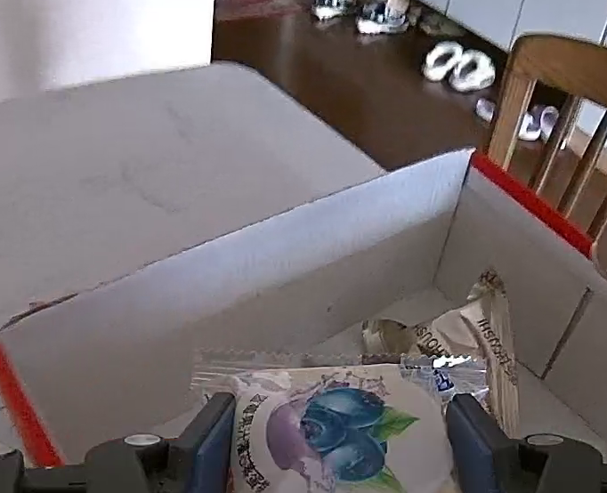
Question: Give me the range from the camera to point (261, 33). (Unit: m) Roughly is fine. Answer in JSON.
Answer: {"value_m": 2.5}

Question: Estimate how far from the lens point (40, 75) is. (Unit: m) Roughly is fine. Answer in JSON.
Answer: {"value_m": 1.2}

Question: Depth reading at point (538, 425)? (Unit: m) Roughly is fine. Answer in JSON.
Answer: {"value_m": 0.4}

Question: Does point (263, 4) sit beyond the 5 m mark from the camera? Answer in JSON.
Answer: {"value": false}

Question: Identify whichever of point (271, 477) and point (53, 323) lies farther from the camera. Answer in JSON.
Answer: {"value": "point (53, 323)"}

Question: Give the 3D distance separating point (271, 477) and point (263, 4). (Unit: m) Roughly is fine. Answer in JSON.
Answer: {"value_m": 2.8}

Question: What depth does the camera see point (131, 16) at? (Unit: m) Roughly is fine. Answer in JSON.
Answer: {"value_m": 1.3}

